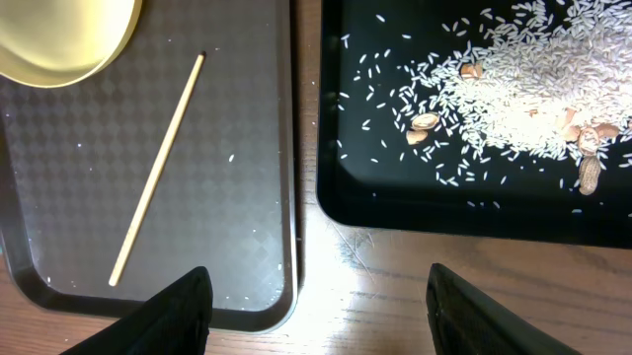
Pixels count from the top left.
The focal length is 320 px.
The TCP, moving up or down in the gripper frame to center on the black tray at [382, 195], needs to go 5.1 cm down.
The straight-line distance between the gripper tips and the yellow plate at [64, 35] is 31.5 cm.
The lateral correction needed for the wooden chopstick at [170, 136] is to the left.
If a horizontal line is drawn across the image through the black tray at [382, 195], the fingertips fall below it.
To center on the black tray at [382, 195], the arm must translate right.
